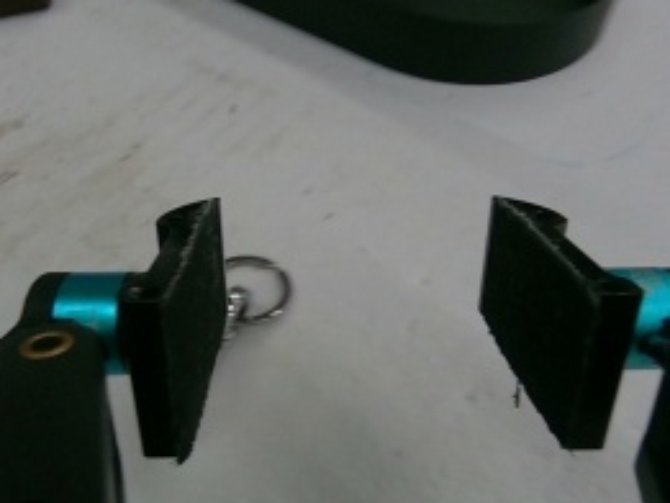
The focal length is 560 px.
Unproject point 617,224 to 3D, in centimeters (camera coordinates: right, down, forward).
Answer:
(10.2, -1.0, 20.6)

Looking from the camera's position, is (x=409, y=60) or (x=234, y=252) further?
(x=409, y=60)

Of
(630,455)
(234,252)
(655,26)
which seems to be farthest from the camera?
(655,26)

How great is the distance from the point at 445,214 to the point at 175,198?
0.100 metres

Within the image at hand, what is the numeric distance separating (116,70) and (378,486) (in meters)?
0.215

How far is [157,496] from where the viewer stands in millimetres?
143

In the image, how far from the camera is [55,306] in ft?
0.263

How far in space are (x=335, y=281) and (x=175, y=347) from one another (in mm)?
109

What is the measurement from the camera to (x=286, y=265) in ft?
0.625

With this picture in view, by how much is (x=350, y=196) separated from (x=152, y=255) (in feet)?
0.246

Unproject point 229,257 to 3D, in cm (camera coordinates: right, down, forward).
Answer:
(-3.6, 0.2, 19.1)

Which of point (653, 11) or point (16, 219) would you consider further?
point (653, 11)

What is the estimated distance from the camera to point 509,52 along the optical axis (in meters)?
0.242

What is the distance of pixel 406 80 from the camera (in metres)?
0.254

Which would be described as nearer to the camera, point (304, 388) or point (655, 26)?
point (304, 388)

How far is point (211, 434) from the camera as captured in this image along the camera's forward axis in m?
0.154

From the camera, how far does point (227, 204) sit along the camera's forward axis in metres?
0.207

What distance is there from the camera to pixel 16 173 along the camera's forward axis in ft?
0.705

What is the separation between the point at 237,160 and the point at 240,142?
0.010 m

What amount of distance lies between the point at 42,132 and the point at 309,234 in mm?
126

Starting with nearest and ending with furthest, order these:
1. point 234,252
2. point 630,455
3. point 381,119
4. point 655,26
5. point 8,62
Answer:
1. point 630,455
2. point 234,252
3. point 381,119
4. point 8,62
5. point 655,26

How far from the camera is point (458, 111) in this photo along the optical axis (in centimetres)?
24.2

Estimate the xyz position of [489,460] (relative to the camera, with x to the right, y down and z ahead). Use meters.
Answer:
(0.042, 0.057, 0.152)
